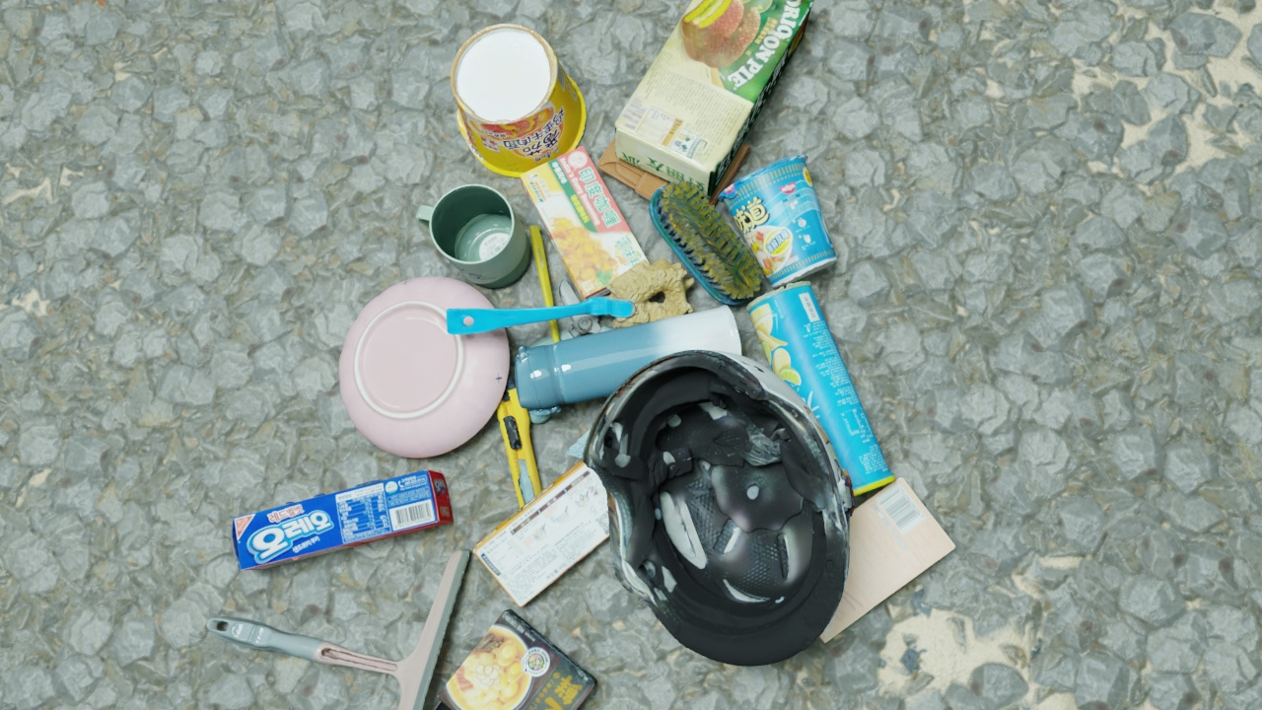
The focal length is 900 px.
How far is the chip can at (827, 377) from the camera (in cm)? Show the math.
Opposite edges: (776, 289), (865, 493)
Physical size parallel to the image plane ≈ 21.8 cm
Size in pixels = √((865 - 776)² + (493 - 289)²) = 223 px
Depth = focal length · physical size / size in pixels = 900 · 21.8 / 223 = 88.0 cm
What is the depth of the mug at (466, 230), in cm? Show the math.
Opposite edges: (451, 189), (511, 284)
Physical size parallel to the image plane ≈ 11.5 cm
Size in pixels = √((511 - 451)² + (284 - 189)²) = 112 px
Depth = focal length · physical size / size in pixels = 900 · 11.5 / 112 = 92.4 cm
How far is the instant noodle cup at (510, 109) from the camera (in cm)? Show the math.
Opposite edges: (480, 30), (546, 161)
Physical size parallel to the image plane ≈ 15.4 cm
Size in pixels = √((546 - 480)² + (161 - 30)²) = 147 px
Depth = focal length · physical size / size in pixels = 900 · 15.4 / 147 = 94.3 cm
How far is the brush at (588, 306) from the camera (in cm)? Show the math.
Opposite edges: (446, 332), (684, 285)
Physical size parallel to the image plane ≈ 23.8 cm
Size in pixels = √((684 - 446)² + (332 - 285)²) = 243 px
Depth = focal length · physical size / size in pixels = 900 · 23.8 / 243 = 88.1 cm
